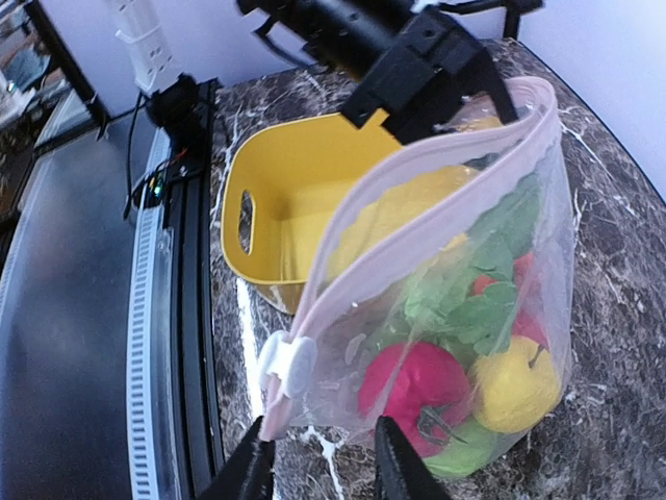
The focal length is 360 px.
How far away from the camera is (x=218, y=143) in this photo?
1.926ft

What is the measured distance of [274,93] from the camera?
641 millimetres

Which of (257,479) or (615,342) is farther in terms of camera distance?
(615,342)

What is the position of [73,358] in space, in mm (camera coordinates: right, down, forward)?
(-357, 154, 408)

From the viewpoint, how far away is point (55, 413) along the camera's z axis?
1.203ft

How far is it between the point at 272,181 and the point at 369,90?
1.039 ft

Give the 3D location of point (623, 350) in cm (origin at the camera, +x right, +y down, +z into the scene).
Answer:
(35.7, 11.8, 30.7)

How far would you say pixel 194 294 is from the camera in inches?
17.10

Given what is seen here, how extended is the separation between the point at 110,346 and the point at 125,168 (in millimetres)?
355

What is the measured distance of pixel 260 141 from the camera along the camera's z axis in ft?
1.318

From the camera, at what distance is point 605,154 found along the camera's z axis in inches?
17.84

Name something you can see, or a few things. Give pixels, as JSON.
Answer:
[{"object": "pinkish zipper", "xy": [437, 214]}, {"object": "red fruit", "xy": [411, 379]}, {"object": "white slider", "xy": [286, 359]}, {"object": "yellow lemon", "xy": [515, 384]}]

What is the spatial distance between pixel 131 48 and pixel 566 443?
70.8 centimetres

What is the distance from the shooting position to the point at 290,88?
643 millimetres

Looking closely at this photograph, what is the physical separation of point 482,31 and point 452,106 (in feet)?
2.551

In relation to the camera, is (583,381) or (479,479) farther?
(583,381)

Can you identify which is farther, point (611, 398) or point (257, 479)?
point (611, 398)

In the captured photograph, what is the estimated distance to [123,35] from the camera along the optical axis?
361mm
